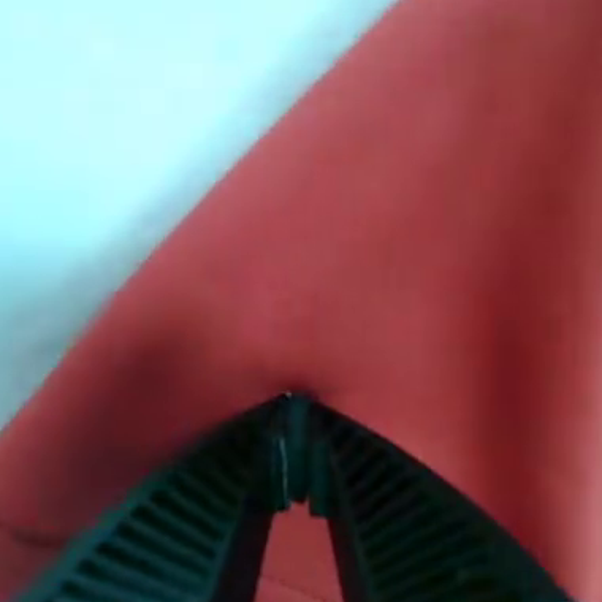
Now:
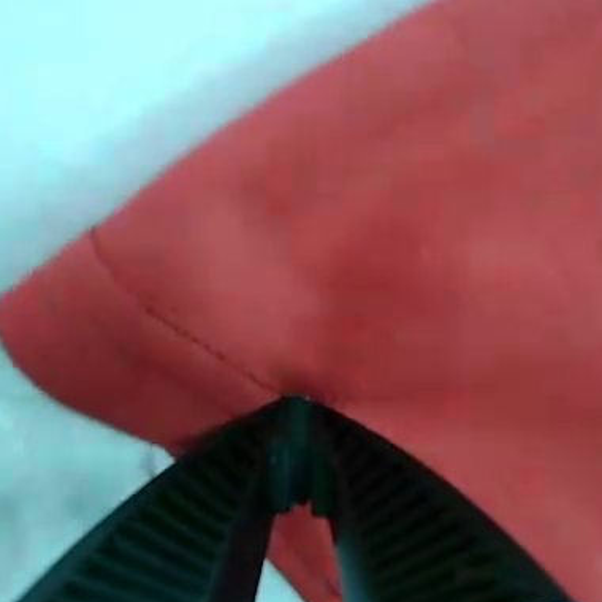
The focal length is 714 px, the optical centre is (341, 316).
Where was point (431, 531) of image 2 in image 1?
on the gripper
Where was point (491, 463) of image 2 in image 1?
hidden
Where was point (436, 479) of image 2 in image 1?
on the gripper
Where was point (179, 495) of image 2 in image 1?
on the gripper
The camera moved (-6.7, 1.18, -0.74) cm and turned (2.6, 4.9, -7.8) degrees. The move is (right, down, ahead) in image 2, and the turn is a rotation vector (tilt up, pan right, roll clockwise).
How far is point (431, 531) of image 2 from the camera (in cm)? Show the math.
In image 1: it moves with the camera, so can't triangulate
Depth ≈ 9.6 cm
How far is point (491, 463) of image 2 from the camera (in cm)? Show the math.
In image 1: hidden, so can't triangulate
Depth ≈ 14.6 cm
